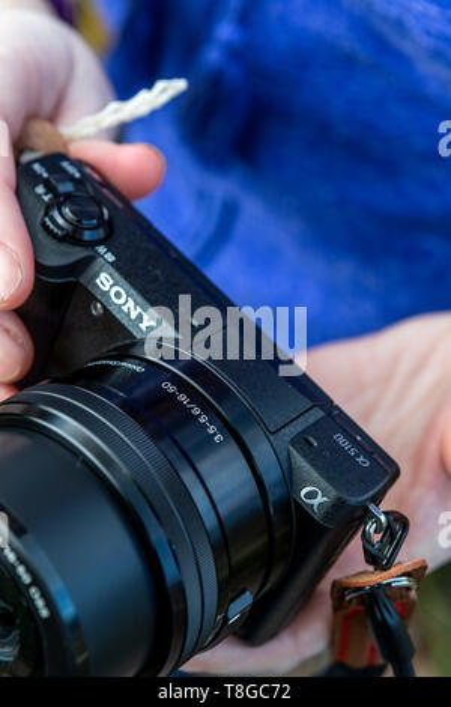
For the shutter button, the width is fourteen millimetres.
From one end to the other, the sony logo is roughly sixteen millimetres.
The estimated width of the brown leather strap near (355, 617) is twenty millimetres.
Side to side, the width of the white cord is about five millimetres.
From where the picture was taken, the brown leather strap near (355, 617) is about three hundred eighteen millimetres away.
